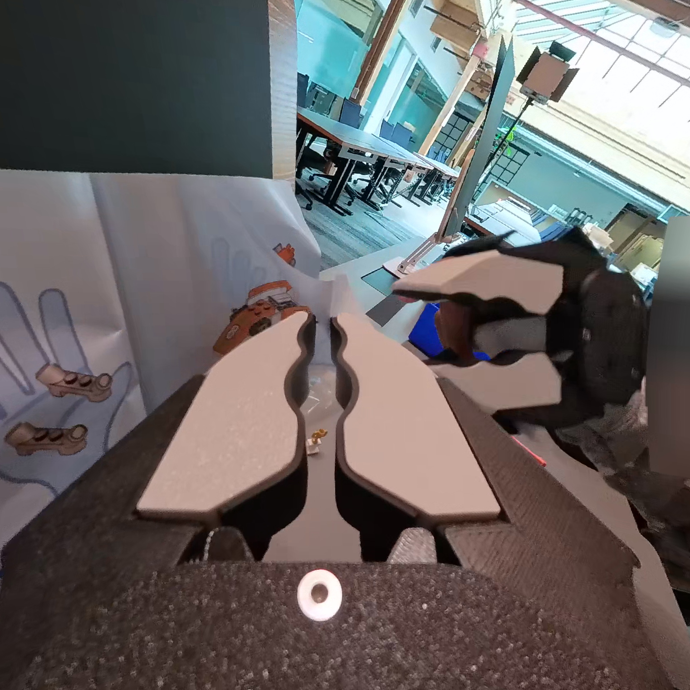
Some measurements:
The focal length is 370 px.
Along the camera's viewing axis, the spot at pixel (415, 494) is 67 millimeters out.
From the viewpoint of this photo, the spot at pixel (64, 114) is 96 millimeters away.
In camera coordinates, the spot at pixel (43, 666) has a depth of 41 millimeters.
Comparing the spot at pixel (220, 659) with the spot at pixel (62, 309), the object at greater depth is the spot at pixel (62, 309).
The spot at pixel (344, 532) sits 363 millimeters from the camera.
